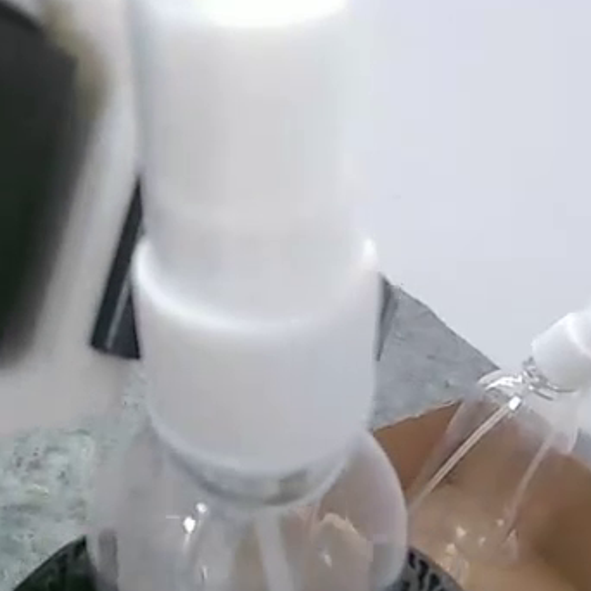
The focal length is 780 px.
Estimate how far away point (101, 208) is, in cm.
7.7
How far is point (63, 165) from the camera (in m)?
0.074
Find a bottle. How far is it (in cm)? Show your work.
Position in the image: (482, 495)
Opposite edges: (487, 377), (577, 432)
Apparent span = √((577 - 487)² + (432 - 377)²) = 105 px
Real span ≈ 3.7 cm
Depth = focal length × real span / apparent span = 780 × 3.7 / 105 = 27.5 cm
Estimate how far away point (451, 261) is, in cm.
54.6
